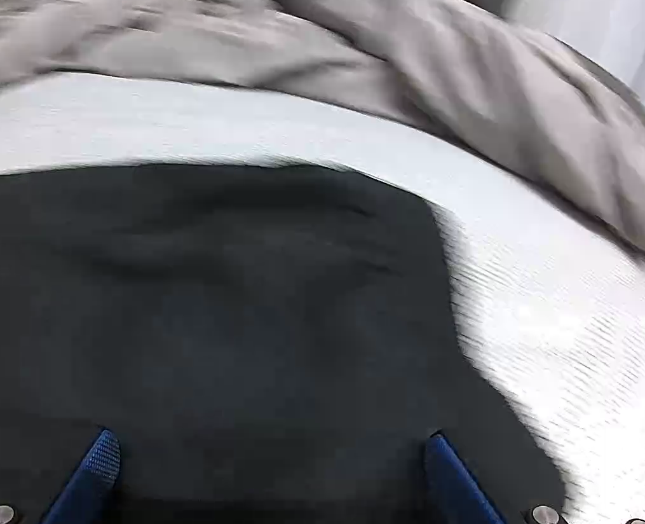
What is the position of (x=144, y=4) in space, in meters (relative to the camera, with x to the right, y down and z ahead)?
(-0.284, -0.469, 0.529)

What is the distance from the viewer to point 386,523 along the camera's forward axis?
115 millimetres

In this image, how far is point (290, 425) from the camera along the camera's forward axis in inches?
5.39

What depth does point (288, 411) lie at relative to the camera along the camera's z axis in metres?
0.141

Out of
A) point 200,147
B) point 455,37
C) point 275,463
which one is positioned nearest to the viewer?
point 275,463

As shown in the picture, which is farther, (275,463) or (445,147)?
(445,147)

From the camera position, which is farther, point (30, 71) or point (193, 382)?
point (30, 71)

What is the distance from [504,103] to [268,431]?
505mm

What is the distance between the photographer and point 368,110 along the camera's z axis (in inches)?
21.58

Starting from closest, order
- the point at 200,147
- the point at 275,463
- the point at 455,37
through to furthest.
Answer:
1. the point at 275,463
2. the point at 200,147
3. the point at 455,37

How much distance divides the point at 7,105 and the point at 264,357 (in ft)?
1.840

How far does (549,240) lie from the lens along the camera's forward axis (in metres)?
0.373

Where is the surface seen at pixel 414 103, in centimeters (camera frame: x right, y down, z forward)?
(14.3, -24.1, 55.0)

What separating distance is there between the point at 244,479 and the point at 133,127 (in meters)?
0.385

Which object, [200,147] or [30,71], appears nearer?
[200,147]

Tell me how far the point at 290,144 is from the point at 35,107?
0.355 meters

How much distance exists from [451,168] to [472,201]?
0.078m

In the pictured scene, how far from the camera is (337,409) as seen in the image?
0.146 m

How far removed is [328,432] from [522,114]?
1.575ft

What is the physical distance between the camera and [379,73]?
0.541 m

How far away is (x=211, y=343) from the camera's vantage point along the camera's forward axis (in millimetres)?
158

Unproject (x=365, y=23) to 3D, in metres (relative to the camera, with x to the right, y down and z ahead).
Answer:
(0.078, -0.378, 0.534)

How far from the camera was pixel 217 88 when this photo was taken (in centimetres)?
50.3
